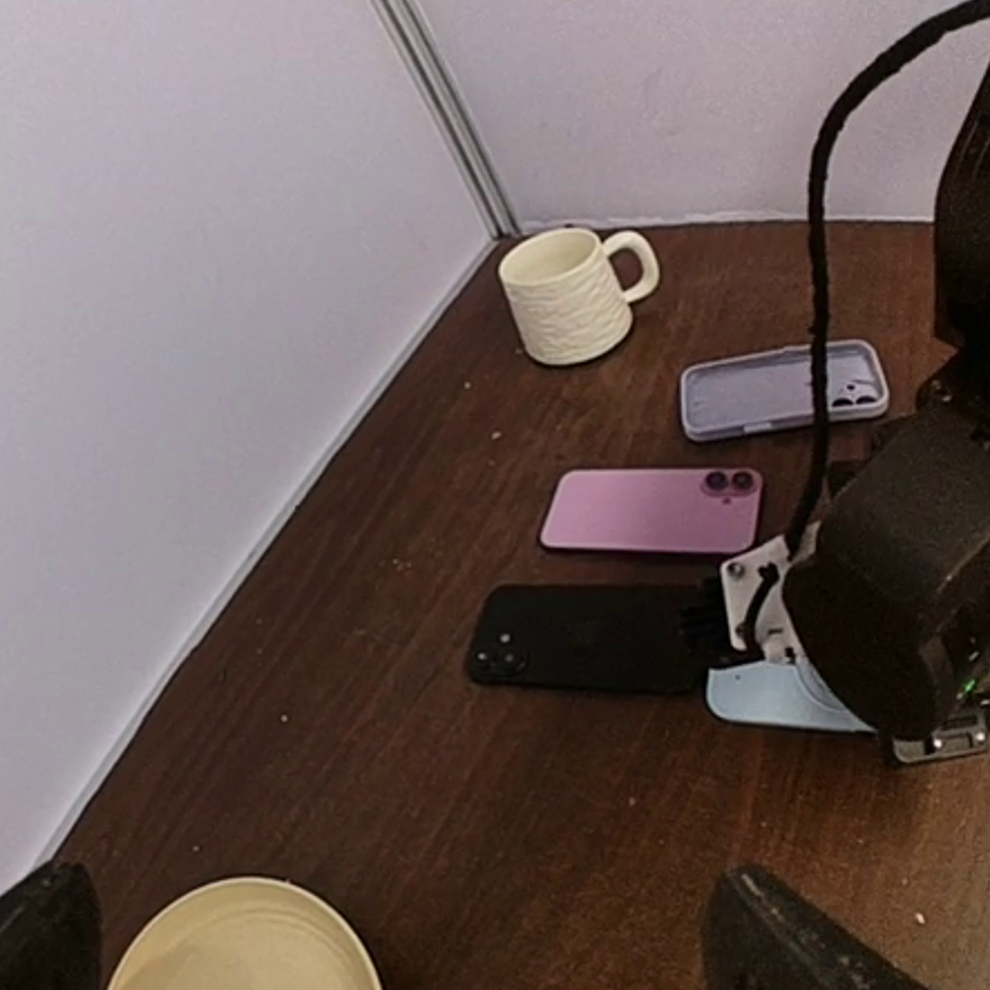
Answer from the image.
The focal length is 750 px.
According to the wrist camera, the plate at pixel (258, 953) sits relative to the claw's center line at 29.5 centimeters down.
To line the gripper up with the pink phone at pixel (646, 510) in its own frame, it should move 16.0 centimeters right and 9.9 centimeters down.
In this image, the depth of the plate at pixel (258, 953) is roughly 38.3 centimeters.
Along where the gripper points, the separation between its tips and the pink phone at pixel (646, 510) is 37.7 centimeters.
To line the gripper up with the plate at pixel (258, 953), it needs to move 8.3 centimeters left.
